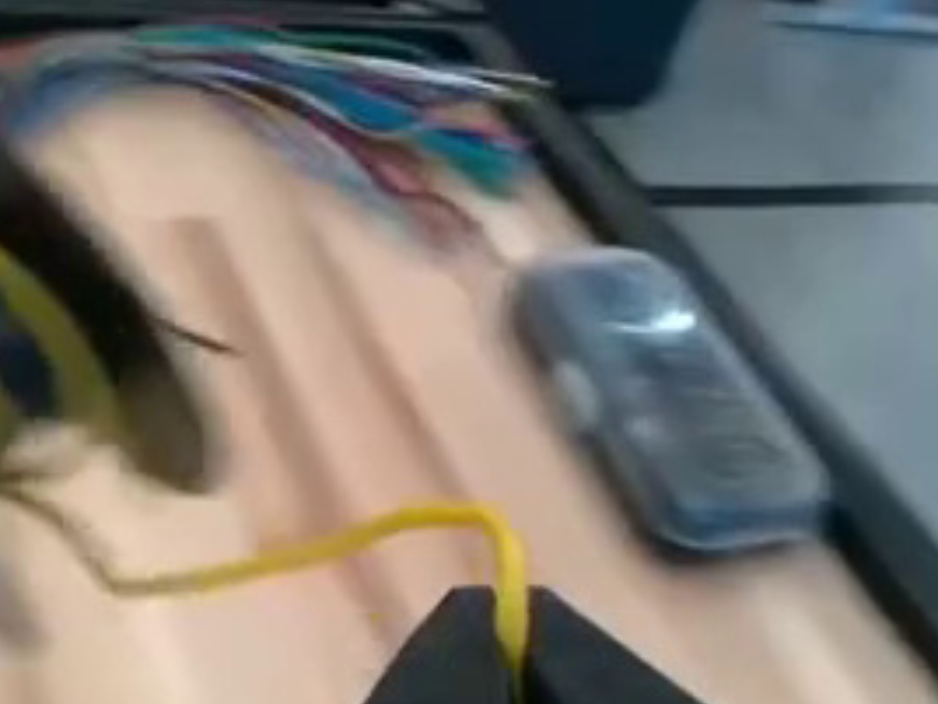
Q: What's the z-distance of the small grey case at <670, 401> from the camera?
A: Approx. 43.8 cm.
